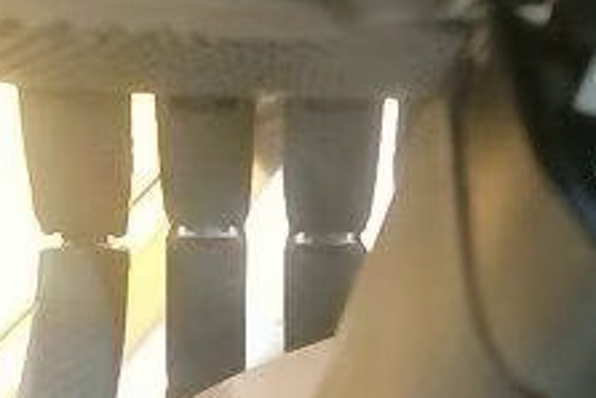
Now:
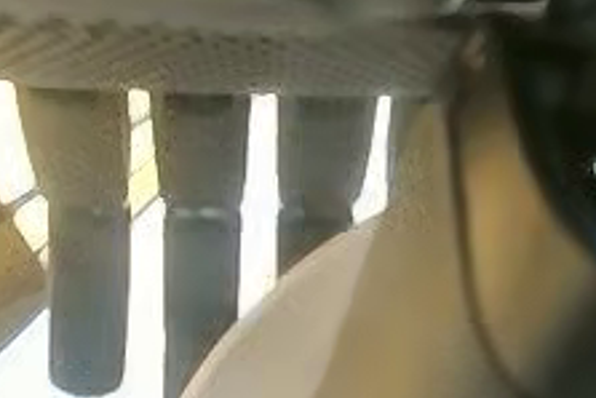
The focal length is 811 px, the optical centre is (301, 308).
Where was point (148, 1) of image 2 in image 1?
on the gripper
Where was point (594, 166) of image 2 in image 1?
on the gripper
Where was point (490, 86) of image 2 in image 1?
on the gripper
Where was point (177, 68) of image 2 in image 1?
on the gripper
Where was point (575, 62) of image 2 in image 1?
on the gripper
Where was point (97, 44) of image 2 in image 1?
on the gripper
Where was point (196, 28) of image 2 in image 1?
on the gripper
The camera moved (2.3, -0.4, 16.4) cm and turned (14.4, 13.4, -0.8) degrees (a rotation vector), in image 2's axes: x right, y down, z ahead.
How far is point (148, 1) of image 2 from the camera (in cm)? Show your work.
Same point in image 1: it moves with the camera, so can't triangulate
Depth by eye ~ 6.2 cm
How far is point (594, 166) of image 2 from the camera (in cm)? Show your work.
Same point in image 1: it moves with the camera, so can't triangulate
Depth by eye ~ 5.5 cm
